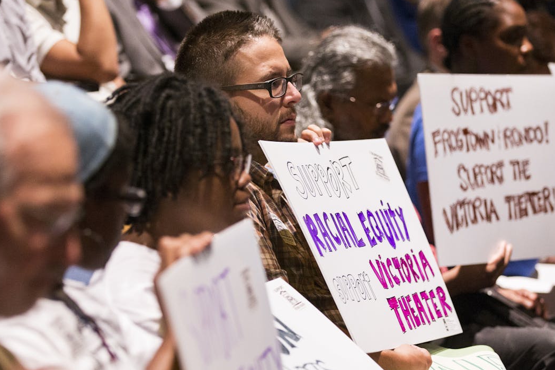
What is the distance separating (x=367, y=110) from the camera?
720cm

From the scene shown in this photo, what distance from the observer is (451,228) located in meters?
6.24

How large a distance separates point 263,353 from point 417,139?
3733 mm

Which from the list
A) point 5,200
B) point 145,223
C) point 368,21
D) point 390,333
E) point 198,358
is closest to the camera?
point 5,200

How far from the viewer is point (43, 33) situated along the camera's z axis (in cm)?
690

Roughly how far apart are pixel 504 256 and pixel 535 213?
488mm

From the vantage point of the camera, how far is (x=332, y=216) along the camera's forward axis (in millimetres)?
4901

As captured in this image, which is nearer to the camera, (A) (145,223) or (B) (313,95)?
(A) (145,223)

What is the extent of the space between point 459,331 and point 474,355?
124 mm

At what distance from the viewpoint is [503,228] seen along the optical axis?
21.8 ft

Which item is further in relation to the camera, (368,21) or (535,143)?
(368,21)

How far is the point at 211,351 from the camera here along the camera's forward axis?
2979 millimetres

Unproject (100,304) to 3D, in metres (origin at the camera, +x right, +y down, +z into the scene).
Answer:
(-0.35, 0.23, 3.36)

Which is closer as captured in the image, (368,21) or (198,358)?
(198,358)

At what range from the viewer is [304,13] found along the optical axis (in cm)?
1225

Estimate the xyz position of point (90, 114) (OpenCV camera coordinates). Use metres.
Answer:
(-0.33, -0.13, 3.06)

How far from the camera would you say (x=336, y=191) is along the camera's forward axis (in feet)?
16.5

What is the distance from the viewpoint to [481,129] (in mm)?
6617

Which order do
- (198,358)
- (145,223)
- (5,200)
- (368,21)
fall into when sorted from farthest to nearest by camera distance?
(368,21), (145,223), (198,358), (5,200)

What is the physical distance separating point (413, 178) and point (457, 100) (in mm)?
696

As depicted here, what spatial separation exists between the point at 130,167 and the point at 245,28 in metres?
2.35

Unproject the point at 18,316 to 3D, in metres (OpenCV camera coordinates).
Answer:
(-0.44, 0.22, 2.93)

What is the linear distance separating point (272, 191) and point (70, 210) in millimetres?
2736
